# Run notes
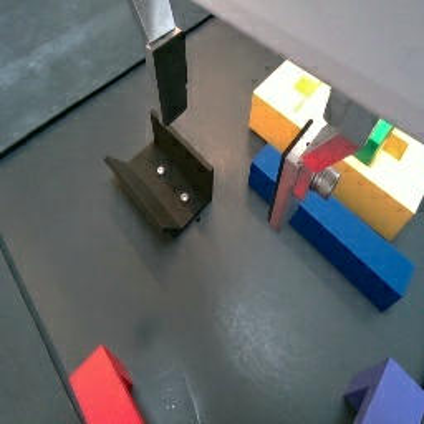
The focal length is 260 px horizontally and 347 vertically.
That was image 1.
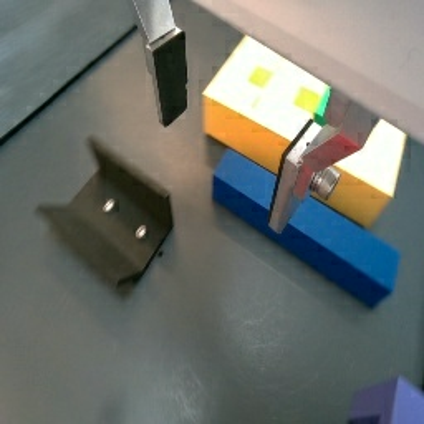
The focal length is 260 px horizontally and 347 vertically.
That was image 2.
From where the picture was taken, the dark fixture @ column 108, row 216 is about 308 mm away.
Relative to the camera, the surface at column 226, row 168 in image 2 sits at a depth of 300 mm.
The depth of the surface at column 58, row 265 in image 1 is 314 mm.
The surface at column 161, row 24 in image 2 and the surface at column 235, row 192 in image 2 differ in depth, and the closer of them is the surface at column 161, row 24 in image 2.
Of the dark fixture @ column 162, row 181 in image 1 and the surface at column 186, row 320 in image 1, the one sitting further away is the dark fixture @ column 162, row 181 in image 1.
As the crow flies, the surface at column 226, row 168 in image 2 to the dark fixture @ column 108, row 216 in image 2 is 146 mm.
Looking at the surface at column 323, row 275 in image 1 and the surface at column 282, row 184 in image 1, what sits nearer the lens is the surface at column 282, row 184 in image 1.
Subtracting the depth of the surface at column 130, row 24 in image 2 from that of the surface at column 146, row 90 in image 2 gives -66 mm.
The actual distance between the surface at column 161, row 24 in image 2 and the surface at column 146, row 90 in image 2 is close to 292 mm.
